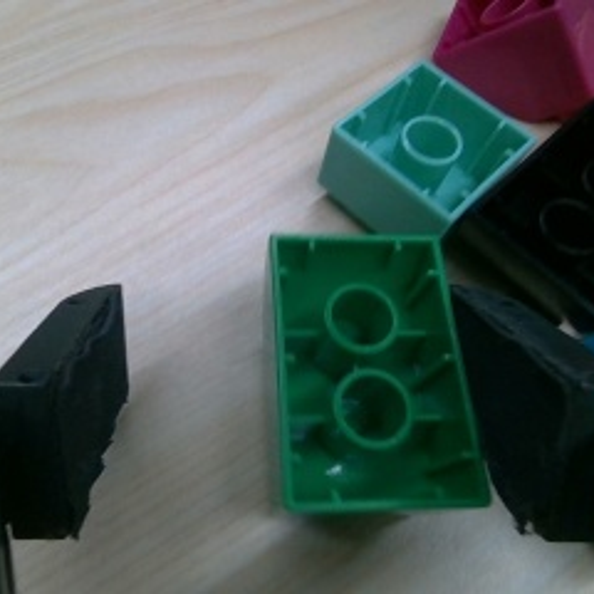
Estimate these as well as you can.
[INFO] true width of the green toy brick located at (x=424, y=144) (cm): 3.7
